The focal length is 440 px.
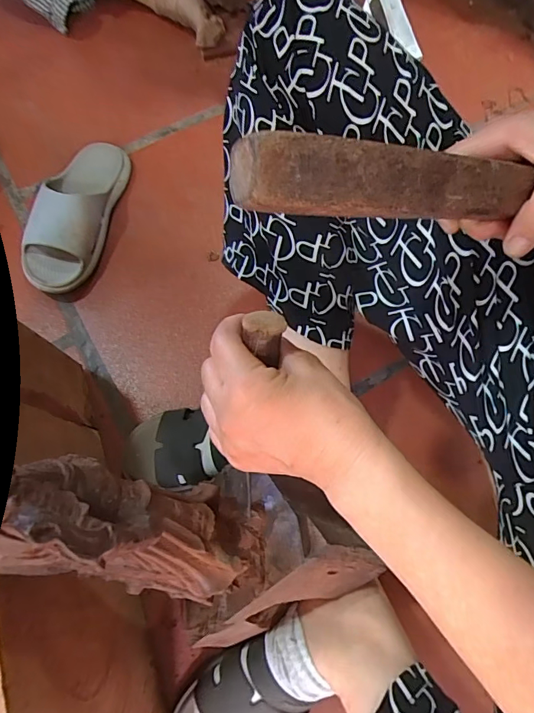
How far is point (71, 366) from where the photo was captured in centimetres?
52.0

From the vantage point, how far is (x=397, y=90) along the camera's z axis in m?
0.34

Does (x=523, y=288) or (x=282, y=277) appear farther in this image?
(x=282, y=277)

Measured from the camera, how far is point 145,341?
58.3cm

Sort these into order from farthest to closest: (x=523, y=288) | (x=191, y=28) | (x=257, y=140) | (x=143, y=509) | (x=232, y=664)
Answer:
(x=191, y=28) → (x=232, y=664) → (x=523, y=288) → (x=143, y=509) → (x=257, y=140)

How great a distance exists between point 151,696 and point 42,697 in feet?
0.56

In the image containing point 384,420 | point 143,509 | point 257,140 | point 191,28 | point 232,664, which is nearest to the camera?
point 257,140

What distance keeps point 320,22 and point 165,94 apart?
52.3cm

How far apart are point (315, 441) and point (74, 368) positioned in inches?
15.08

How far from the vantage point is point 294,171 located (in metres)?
0.20

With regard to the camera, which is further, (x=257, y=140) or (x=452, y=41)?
(x=452, y=41)

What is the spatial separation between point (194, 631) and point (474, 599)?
255 millimetres

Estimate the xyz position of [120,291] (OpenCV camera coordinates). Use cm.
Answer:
(-20.2, -8.9, 60.7)

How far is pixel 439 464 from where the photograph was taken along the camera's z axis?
0.53m

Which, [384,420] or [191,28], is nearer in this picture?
[384,420]

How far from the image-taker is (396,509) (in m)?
0.23

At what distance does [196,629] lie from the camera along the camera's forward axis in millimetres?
370

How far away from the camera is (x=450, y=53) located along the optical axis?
806 millimetres

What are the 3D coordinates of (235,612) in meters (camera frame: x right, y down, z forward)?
(-0.024, 0.201, 0.346)

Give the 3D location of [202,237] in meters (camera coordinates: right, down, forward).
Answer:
(-0.093, -0.172, 0.638)

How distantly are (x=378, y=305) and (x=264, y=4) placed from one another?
266mm

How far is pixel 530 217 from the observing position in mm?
258

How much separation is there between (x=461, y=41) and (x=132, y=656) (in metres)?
1.07
